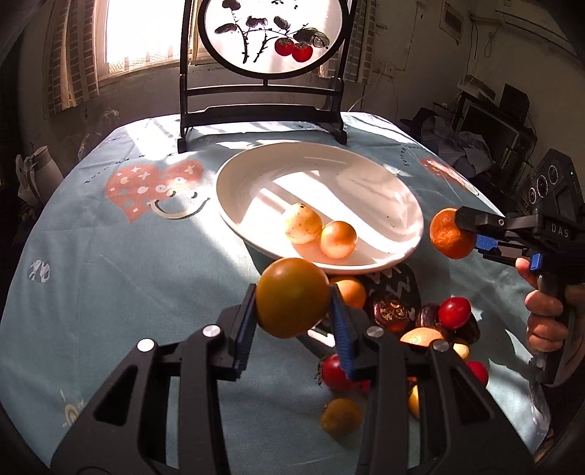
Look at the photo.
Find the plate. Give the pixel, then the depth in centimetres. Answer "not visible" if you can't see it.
(399, 190), 29.3 centimeters
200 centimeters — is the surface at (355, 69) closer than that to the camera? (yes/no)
Yes.
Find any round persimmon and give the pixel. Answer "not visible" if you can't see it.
(291, 297)
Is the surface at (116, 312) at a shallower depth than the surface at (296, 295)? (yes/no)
No.
